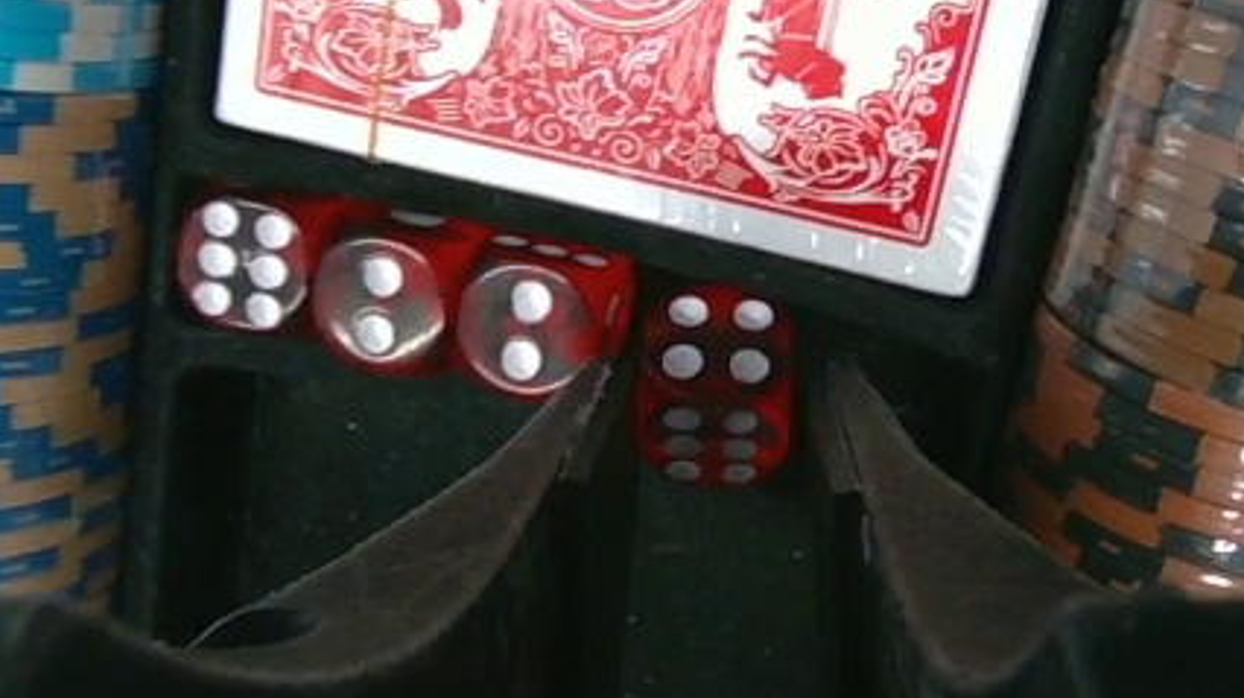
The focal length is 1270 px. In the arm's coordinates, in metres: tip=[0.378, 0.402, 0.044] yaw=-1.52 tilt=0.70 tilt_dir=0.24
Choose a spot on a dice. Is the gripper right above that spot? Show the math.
Dice: pixel (544, 305)
Where the gripper would land: (730, 379)
Error right in the picture ≈ -0.021 m
Error up in the picture ≈ 0.009 m
Picture right, in the arm's axes = (cos(yaw), sin(yaw)) = (cos(-1.52), sin(-1.52)) = (0.051, -0.999)
Picture up, in the arm's axes = (-sin(yaw), cos(yaw)) = (0.999, 0.051)
Move = error right × picture right + error up × picture up = -0.021 × (0.051, -0.999) + 0.009 × (0.999, 0.051) = (0.008, 0.021) m
Target = tip + move = (0.378, 0.402) + (0.008, 0.021) = (0.386, 0.423) m
Length of the move = √(0.008² + 0.021²) = 0.022 m
Lined up (within 0.02 m)? 0.022 ≥ 0.02, so no
